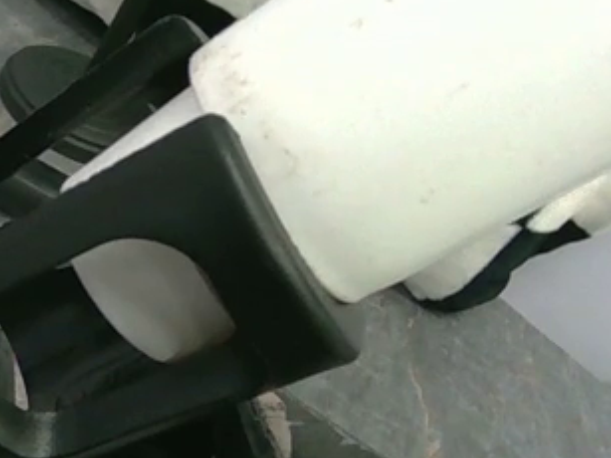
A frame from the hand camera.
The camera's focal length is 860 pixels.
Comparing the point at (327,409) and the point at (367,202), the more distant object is the point at (327,409).
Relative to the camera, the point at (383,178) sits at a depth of 3.2 in.
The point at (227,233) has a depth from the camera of 3.1 in.
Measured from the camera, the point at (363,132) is 3.2 in away.
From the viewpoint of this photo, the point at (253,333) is 3.2 in away.
